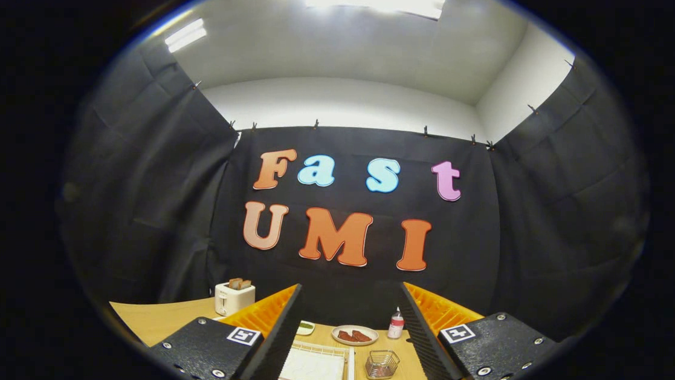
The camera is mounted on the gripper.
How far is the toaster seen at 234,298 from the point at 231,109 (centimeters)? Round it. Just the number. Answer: 254
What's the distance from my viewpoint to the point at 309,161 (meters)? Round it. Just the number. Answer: 1.20
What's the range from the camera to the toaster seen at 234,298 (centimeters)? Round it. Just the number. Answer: 56
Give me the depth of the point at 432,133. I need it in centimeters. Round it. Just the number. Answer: 134
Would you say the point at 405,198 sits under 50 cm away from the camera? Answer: Nope
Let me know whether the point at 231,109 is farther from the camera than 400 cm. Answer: Nope
